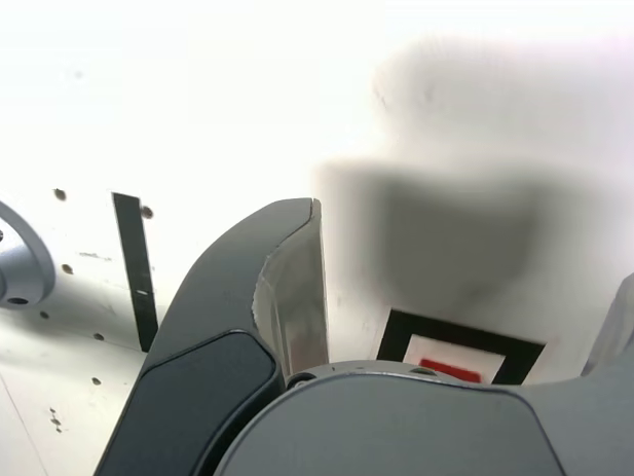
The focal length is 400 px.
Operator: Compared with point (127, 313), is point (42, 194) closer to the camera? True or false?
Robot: True.
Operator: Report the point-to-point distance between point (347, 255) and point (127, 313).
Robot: 19.0 cm.
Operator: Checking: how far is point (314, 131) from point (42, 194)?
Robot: 19.9 cm.
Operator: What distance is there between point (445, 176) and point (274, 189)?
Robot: 9.4 cm.
